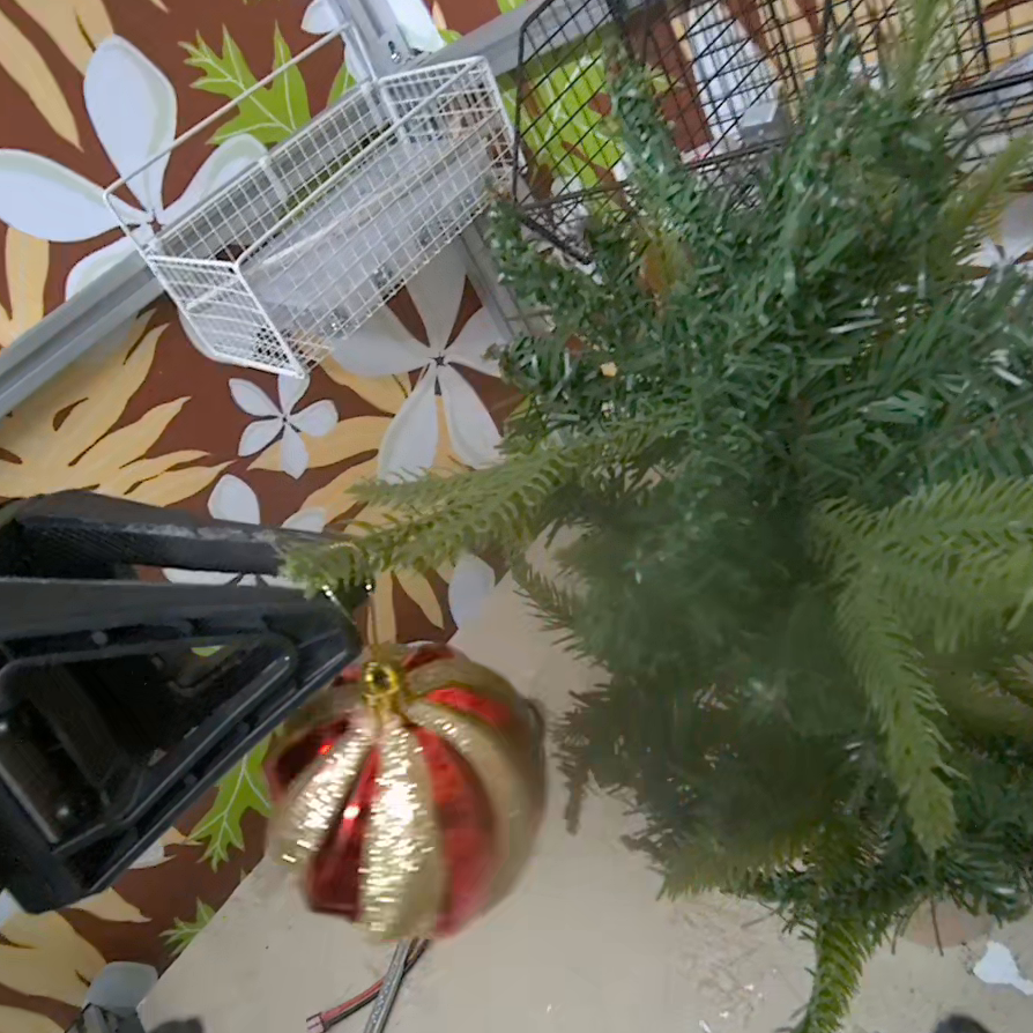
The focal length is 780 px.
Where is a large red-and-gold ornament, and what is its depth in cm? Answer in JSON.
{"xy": [407, 762], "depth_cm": 18.5}
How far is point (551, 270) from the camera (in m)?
0.23
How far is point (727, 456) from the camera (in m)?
0.20
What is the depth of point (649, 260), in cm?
24.9
